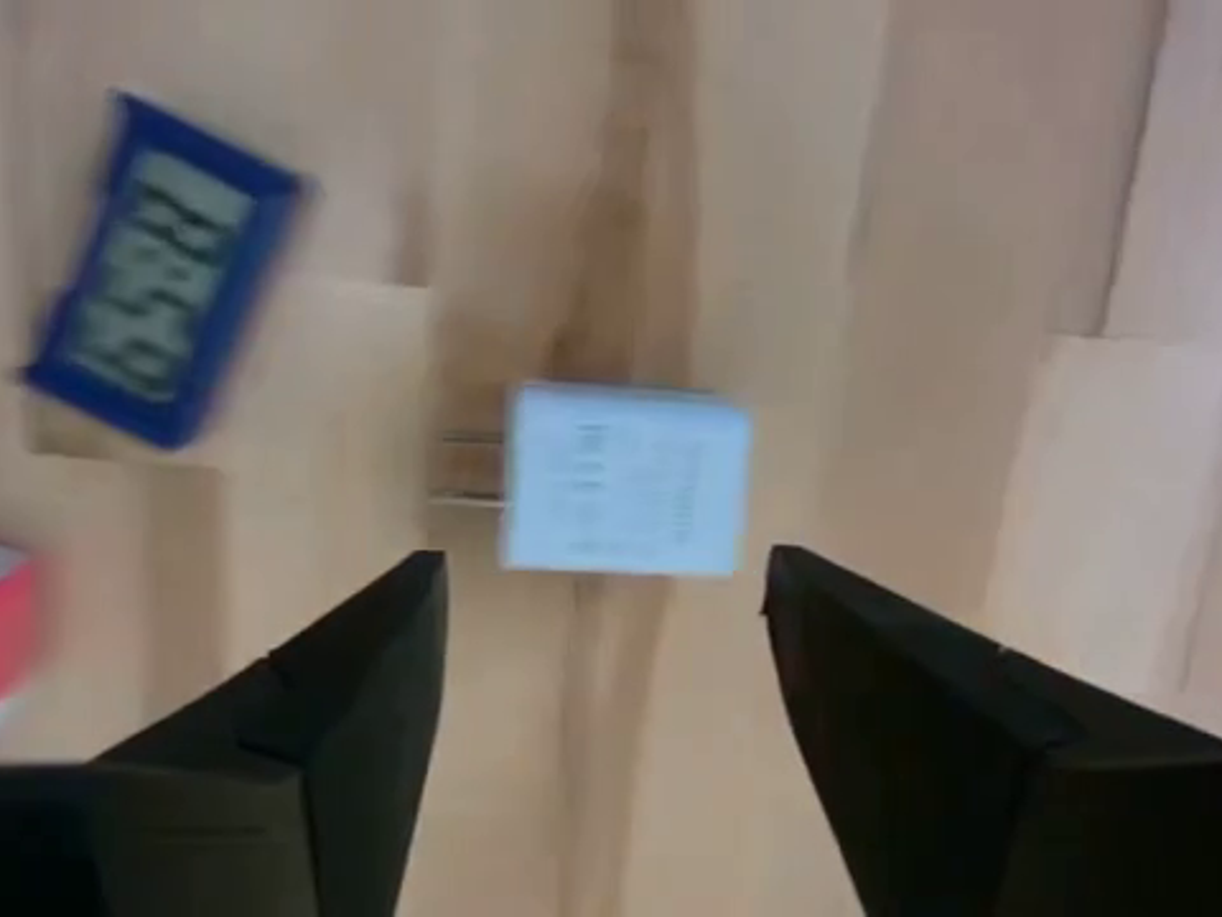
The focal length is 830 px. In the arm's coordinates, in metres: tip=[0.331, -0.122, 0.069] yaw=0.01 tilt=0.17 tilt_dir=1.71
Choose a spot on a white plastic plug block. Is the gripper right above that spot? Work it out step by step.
White plastic plug block: at (625, 480)
Spot straight below the gripper: (605, 484)
Offset right in the image ~ 0.004 m
Offset up in the image ~ 0.001 m
Image right, in the arm's axes = (cos(yaw), sin(yaw)) = (cos(0.01), sin(0.01)) = (1.000, 0.010)
Image up, in the arm's axes = (-sin(yaw), cos(yaw)) = (-0.010, 1.000)
Move = offset right * image right + offset up * image up = 0.004 * (1.000, 0.010) + 0.001 * (-0.010, 1.000) = (0.004, 0.001) m
Target = tip + move = (0.331, -0.122) + (0.004, 0.001) = (0.335, -0.121) m
Length of the move = sqrt(0.004**2 + 0.001**2) = 0.004 m
Lined up (within 0.02 m)? 0.004 < 0.02, so yes
